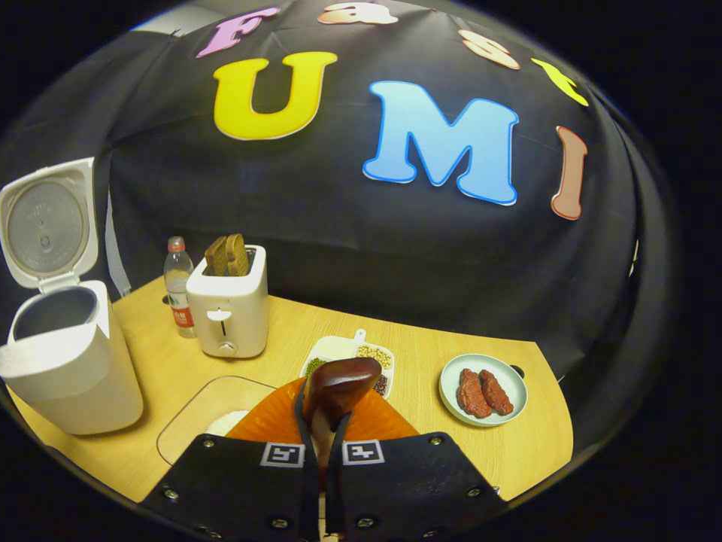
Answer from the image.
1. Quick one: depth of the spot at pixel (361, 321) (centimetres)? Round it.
55 cm.
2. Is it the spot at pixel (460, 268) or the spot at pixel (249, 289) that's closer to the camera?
The spot at pixel (249, 289).
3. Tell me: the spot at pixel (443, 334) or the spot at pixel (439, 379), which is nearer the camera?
The spot at pixel (439, 379).
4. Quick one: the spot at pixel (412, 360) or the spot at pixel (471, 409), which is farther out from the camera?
The spot at pixel (412, 360).
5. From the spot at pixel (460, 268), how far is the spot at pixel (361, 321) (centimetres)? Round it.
27 cm.
